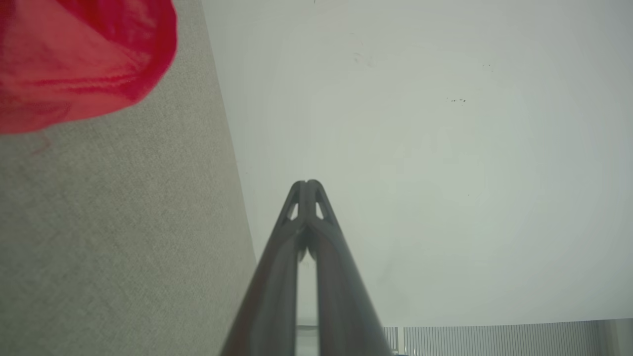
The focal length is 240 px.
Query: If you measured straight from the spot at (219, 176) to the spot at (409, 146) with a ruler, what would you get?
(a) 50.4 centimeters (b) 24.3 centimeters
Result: (a)
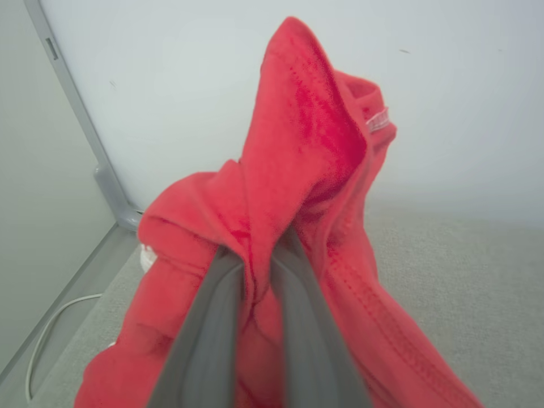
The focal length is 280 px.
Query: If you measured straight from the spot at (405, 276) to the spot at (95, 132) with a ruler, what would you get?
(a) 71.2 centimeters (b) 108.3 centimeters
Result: (a)
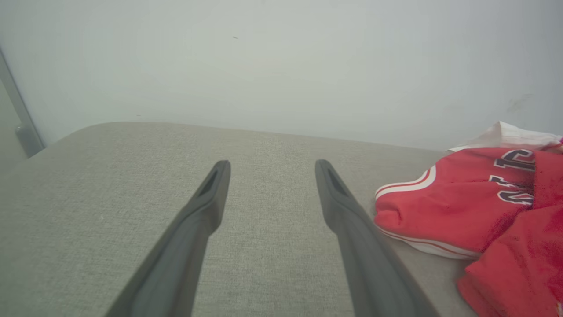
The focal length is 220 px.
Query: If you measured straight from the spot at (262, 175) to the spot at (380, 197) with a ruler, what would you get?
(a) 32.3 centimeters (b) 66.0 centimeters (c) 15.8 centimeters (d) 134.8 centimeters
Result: (c)
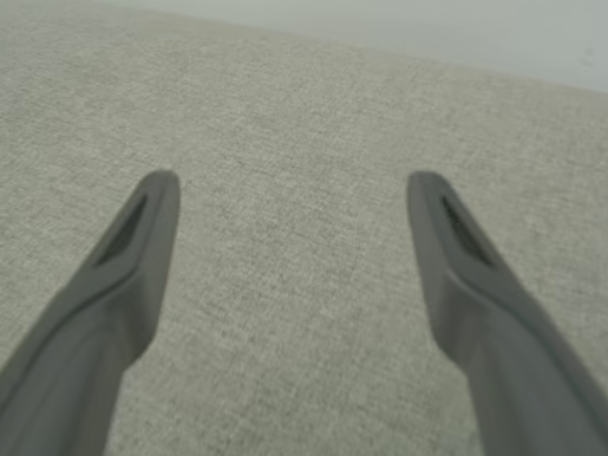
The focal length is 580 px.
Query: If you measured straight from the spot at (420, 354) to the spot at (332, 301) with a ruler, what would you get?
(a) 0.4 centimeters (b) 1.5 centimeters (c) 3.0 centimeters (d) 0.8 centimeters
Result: (c)
